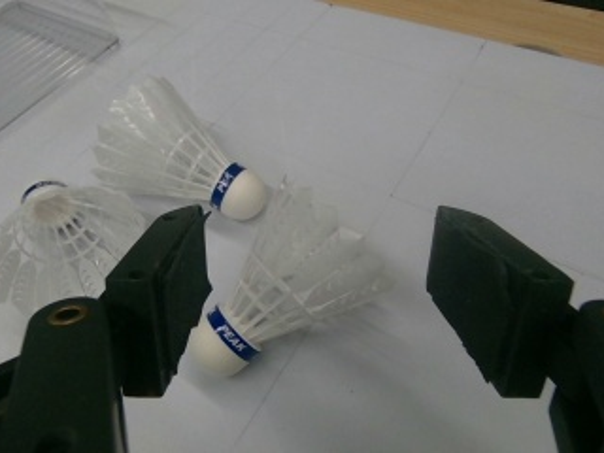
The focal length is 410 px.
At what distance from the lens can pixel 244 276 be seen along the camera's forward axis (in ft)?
0.516

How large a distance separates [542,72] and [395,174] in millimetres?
125

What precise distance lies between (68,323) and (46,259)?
0.530ft

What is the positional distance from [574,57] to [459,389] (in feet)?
0.808

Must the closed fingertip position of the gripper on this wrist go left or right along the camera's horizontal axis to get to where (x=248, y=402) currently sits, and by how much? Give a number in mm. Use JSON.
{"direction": "left", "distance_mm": 26}

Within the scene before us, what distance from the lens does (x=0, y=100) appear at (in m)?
0.284

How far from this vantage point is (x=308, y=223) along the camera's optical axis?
146 mm

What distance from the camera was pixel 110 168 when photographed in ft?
0.621

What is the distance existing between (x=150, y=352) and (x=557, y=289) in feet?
0.232

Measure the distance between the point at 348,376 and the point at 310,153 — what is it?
0.124 metres

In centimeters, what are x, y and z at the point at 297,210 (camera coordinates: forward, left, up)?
(14.8, 0.2, 0.6)

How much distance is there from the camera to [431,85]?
0.260 m

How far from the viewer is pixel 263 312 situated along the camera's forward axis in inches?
5.93

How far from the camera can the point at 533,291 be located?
7.1 cm

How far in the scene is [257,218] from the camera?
21.2cm

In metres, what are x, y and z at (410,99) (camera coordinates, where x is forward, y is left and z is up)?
(0.254, -0.066, 0.078)

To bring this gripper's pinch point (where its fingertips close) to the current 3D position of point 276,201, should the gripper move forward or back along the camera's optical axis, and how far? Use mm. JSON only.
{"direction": "forward", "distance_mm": 45}

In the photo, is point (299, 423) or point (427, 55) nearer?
point (299, 423)

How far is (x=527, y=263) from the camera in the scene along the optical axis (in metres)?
0.076

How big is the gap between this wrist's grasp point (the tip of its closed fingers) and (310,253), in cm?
3.2

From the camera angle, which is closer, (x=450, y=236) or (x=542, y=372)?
(x=542, y=372)

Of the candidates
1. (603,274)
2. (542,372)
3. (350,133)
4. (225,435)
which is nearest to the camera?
(542,372)

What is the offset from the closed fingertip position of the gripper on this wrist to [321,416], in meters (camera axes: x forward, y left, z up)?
(0.045, -0.003, -0.067)

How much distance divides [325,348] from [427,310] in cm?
4.7

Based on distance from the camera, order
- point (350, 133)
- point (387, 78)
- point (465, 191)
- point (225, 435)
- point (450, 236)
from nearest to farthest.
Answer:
point (450, 236) < point (225, 435) < point (465, 191) < point (350, 133) < point (387, 78)

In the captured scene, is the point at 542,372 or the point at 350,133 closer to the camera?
the point at 542,372

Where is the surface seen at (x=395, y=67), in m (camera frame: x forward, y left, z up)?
(0.273, -0.061, 0.105)
